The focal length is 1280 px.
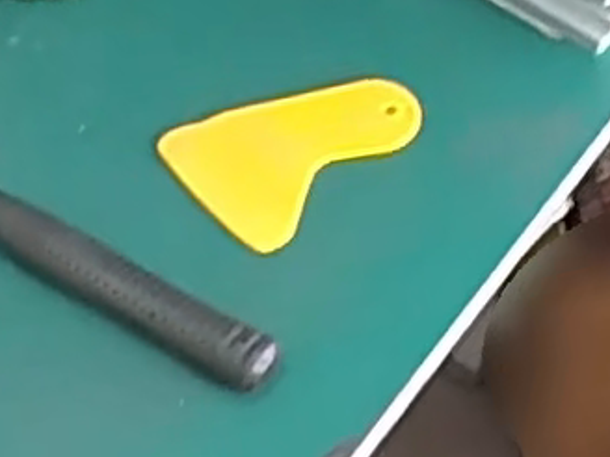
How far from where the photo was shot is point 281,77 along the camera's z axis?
560 mm

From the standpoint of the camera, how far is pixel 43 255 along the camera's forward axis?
492 millimetres

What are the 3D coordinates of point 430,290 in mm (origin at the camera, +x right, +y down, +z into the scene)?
(49, 24, 495)

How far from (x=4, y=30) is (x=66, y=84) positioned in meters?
0.041

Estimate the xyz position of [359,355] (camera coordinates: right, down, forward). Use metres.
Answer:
(0.021, 0.048, 0.481)

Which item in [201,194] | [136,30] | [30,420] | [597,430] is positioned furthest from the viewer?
[597,430]

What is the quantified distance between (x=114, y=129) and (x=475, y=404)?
76.2 centimetres

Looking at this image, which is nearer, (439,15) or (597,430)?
(439,15)

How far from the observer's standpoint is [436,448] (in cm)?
121.2

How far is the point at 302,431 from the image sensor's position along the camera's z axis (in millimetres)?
466

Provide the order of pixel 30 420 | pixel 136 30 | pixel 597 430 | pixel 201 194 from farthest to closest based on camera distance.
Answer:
1. pixel 597 430
2. pixel 136 30
3. pixel 201 194
4. pixel 30 420

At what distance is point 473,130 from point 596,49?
0.074 m

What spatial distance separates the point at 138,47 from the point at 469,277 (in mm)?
182

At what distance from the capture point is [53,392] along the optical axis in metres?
0.468

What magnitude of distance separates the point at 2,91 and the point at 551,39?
9.40 inches

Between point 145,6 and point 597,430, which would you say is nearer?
point 145,6

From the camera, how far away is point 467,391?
1.231m

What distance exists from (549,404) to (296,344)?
762 millimetres

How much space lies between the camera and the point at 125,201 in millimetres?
509

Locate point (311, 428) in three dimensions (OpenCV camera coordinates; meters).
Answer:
(0.002, 0.073, 0.467)

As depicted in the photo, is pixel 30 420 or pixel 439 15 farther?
pixel 439 15

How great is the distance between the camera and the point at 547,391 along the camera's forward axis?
1.196m

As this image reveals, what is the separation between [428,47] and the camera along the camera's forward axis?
0.562m
